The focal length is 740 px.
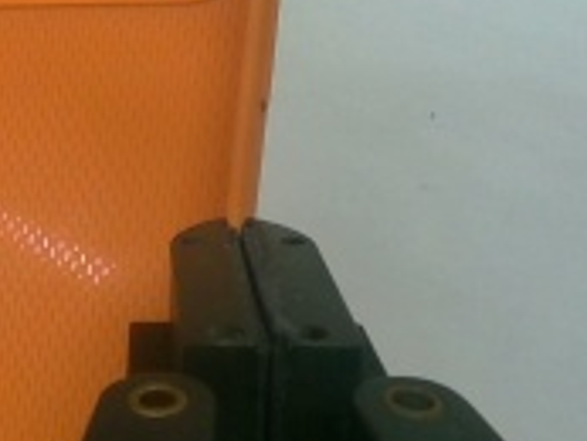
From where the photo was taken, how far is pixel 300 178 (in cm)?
25.5

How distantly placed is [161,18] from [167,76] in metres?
0.010

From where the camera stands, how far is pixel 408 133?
0.266 m

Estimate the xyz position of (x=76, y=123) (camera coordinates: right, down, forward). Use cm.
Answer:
(-3.4, -1.5, 11.3)

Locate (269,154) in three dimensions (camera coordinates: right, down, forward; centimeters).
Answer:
(-0.9, -2.3, 26.0)

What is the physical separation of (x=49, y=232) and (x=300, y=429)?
0.181ft

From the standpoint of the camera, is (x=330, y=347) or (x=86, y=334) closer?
(x=330, y=347)

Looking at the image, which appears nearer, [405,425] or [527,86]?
[405,425]

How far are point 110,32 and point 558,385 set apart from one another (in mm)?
163

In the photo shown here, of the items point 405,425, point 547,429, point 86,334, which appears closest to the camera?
point 405,425

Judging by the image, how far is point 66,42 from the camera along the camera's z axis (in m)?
0.117

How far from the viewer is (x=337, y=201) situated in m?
0.250

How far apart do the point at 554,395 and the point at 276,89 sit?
138 mm

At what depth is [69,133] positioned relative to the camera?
0.369 ft

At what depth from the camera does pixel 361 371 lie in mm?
75

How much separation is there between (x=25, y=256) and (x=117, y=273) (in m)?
0.015

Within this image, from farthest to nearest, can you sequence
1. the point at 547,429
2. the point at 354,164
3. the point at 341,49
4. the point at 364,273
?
1. the point at 341,49
2. the point at 354,164
3. the point at 364,273
4. the point at 547,429

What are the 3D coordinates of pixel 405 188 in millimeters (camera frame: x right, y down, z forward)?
(36, -10, 253)

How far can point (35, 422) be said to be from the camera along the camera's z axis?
0.335 ft

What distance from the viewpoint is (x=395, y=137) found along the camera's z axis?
0.265 m

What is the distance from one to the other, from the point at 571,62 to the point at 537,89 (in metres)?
0.018

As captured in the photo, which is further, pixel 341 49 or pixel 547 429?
pixel 341 49

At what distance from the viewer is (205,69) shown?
0.377 feet
